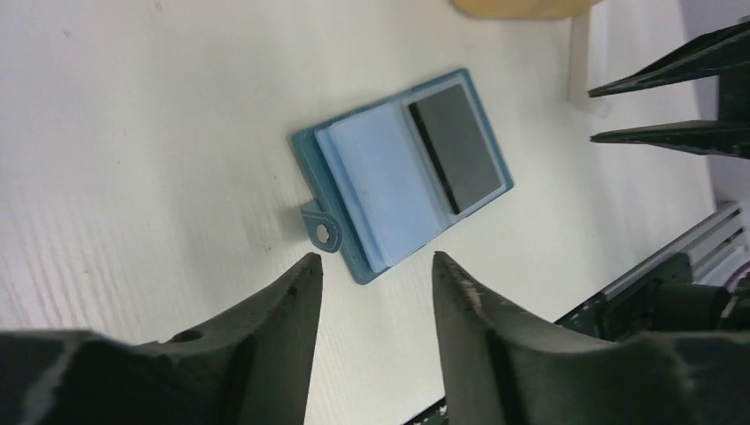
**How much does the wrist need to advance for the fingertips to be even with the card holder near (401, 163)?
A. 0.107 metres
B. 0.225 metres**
A

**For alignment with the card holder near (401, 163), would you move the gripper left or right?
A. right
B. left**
A

